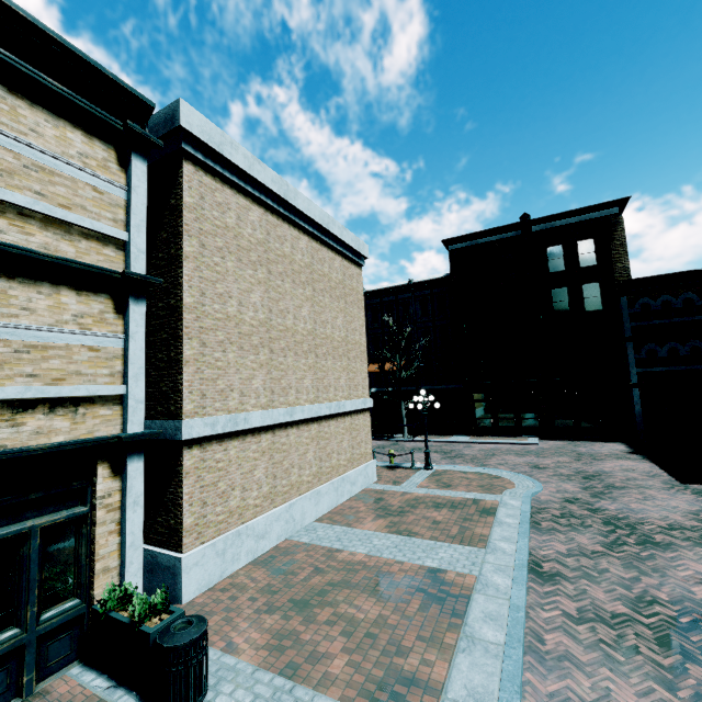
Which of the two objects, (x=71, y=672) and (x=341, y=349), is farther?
(x=341, y=349)

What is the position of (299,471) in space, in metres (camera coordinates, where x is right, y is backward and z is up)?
(-1.54, -10.58, -3.62)

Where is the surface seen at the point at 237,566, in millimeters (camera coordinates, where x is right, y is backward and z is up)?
(-2603, -8047, -4941)

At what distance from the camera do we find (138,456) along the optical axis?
20.4 feet

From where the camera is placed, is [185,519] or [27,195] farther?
[185,519]

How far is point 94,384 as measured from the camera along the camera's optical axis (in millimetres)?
5852

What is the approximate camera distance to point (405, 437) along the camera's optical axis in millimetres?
26531

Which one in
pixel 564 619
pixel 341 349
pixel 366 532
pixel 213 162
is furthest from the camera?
pixel 341 349

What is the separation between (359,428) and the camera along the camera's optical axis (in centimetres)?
1427

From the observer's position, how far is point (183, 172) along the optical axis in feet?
25.8

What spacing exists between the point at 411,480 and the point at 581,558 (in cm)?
718

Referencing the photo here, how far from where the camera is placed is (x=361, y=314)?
15.5m

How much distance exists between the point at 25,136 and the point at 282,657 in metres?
8.81

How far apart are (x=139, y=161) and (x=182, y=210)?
1183 mm

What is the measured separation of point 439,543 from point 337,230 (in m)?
11.0

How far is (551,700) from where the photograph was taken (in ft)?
14.9

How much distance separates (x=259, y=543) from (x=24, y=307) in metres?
6.95

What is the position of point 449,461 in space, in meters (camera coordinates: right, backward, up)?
(5.19, -18.55, -5.82)

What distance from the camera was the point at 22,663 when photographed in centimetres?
487

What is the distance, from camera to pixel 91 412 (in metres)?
5.77

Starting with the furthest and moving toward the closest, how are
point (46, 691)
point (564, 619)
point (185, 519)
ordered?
point (185, 519)
point (564, 619)
point (46, 691)

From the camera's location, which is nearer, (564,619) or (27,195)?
(27,195)

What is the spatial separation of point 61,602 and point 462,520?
9156mm
